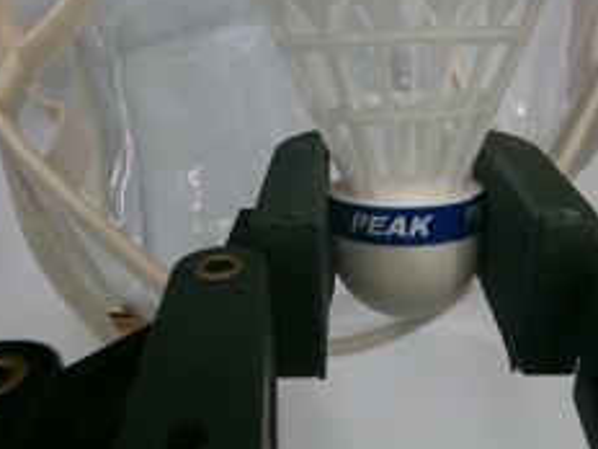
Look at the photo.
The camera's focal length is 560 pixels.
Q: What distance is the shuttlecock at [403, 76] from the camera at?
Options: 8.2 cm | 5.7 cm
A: 8.2 cm
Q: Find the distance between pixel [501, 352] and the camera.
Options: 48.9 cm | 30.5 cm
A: 30.5 cm
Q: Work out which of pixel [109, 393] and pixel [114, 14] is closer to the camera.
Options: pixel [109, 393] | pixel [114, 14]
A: pixel [109, 393]
